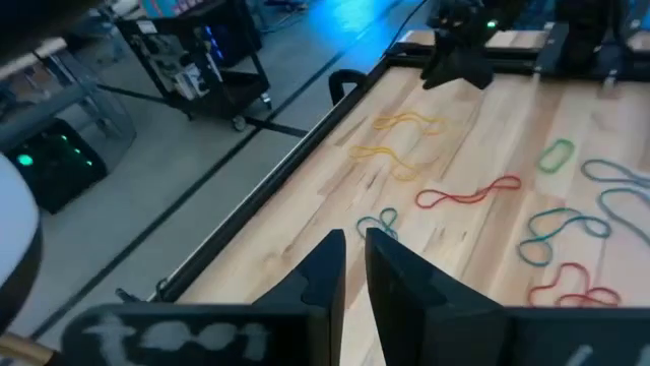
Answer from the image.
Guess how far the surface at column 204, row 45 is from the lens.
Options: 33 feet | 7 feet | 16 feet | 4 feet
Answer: 7 feet
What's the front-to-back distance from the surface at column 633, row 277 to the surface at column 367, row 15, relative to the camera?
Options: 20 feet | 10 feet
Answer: 10 feet
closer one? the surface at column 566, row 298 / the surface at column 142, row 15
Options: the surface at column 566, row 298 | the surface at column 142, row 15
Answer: the surface at column 566, row 298
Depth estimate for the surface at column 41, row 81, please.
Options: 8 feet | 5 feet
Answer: 8 feet
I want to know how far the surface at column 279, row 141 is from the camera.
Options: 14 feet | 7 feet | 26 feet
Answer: 7 feet
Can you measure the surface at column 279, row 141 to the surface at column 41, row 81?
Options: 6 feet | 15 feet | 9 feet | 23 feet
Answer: 6 feet
